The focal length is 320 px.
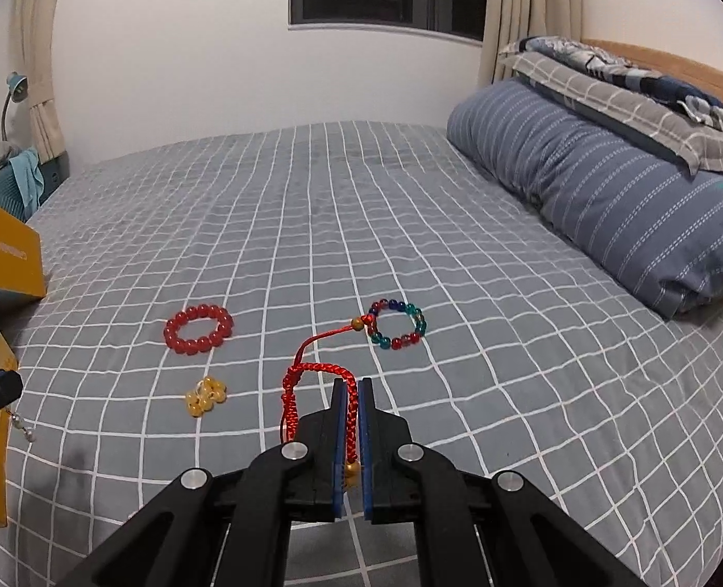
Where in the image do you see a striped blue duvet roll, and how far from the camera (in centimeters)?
(606,191), 36.8 centimeters

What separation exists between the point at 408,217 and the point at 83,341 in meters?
0.522

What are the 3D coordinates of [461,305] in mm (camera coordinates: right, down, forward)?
(105, 12, 328)

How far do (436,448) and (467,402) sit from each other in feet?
0.171

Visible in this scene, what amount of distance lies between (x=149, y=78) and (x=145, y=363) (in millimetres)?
1109

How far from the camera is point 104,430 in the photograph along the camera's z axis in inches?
7.11

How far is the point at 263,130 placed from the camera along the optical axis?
0.974 meters

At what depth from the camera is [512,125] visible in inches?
23.94

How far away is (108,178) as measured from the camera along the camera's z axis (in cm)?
74.9

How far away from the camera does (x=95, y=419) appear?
187 mm

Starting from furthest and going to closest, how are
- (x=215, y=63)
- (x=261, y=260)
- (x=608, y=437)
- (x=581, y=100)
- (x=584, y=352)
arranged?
(x=215, y=63)
(x=581, y=100)
(x=261, y=260)
(x=584, y=352)
(x=608, y=437)

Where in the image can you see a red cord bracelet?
[308, 387]

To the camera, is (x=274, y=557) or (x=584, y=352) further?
(x=584, y=352)

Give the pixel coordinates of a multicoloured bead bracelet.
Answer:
[397, 324]

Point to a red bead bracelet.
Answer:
(199, 328)

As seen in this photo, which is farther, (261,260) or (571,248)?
(571,248)

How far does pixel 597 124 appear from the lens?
0.443 m

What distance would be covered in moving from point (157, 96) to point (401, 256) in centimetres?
107.8

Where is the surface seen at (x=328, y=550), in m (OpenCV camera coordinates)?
(-0.018, 0.149, 0.141)

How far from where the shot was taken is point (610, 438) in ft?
0.628

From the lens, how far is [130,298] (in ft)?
1.084
